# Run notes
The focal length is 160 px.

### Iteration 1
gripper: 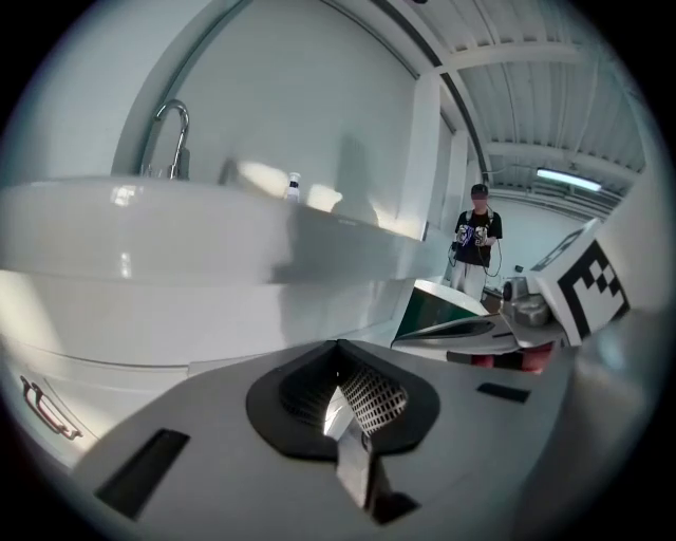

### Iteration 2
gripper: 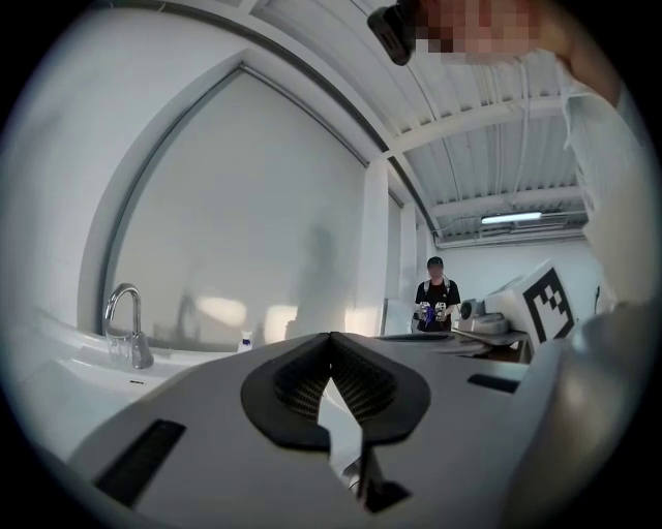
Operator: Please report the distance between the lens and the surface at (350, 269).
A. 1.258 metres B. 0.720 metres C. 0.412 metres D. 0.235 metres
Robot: A.
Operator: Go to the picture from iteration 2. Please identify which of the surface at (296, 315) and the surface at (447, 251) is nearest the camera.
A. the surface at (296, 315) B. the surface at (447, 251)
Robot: A.
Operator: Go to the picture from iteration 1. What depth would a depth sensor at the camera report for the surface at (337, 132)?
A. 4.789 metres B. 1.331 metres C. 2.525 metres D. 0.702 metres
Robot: D.
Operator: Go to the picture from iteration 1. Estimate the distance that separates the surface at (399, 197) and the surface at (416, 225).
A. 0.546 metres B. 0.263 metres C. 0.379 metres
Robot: B.
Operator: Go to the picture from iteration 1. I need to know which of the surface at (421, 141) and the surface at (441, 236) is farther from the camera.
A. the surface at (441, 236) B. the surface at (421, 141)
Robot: A.
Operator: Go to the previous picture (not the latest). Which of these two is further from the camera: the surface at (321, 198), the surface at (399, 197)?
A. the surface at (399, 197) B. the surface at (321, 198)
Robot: A.
